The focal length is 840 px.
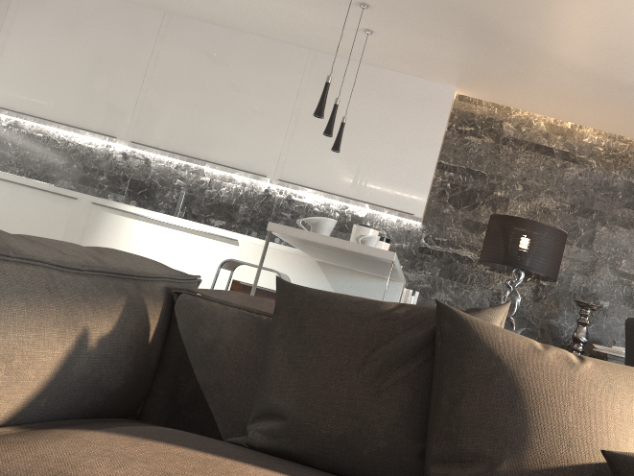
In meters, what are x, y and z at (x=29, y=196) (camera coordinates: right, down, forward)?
(-1.96, -0.29, 6.19)

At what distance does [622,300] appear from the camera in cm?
629

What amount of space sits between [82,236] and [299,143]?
5.39 ft

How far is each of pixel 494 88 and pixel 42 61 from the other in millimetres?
3383

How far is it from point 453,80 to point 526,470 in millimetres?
5085

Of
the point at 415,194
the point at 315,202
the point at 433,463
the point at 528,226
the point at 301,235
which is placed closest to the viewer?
the point at 433,463

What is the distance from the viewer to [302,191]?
6.59 meters

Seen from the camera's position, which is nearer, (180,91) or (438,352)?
(438,352)

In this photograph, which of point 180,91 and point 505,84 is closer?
point 505,84

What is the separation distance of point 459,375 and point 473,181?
5224mm

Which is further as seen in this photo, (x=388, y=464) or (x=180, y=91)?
(x=180, y=91)

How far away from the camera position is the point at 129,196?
682 centimetres

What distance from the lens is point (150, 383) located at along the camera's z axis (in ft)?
5.88

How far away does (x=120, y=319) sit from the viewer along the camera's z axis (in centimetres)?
162

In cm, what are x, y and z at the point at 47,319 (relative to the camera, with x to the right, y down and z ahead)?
(-42, 13, 141)

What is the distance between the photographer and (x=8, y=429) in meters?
1.34

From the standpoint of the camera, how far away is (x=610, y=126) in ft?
19.9

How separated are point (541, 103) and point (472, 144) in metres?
0.72

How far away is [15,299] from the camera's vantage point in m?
1.35

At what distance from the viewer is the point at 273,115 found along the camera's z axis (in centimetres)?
641

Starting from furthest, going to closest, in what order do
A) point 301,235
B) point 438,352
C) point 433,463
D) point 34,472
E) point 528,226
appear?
point 528,226, point 301,235, point 438,352, point 433,463, point 34,472

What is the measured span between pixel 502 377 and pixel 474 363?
0.05 meters

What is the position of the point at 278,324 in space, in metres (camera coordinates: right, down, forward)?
(-0.07, 0.17, 1.65)
